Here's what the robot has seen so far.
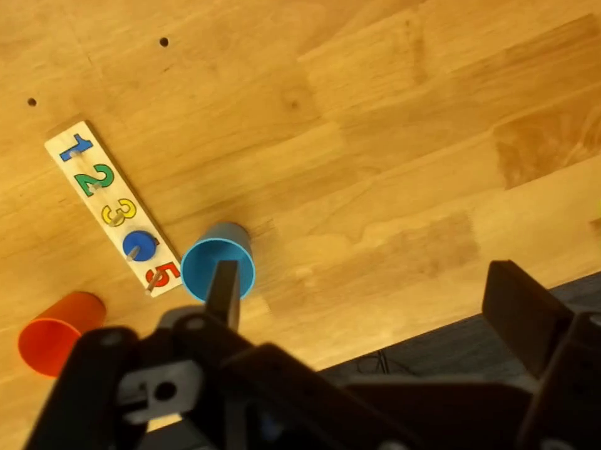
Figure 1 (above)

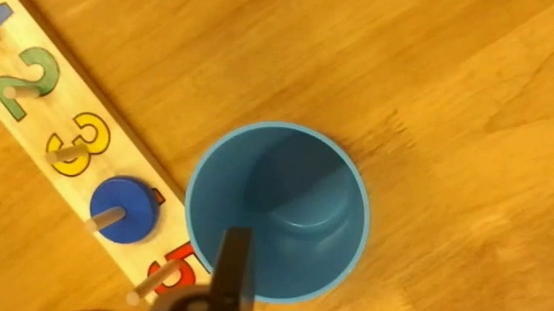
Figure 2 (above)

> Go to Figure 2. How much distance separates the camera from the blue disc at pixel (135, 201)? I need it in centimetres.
33.1
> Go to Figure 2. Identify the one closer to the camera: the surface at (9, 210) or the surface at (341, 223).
surface at (341, 223)
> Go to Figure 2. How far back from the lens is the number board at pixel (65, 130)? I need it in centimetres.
34.2
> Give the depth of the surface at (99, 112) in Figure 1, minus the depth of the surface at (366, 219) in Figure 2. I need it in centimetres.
24.5
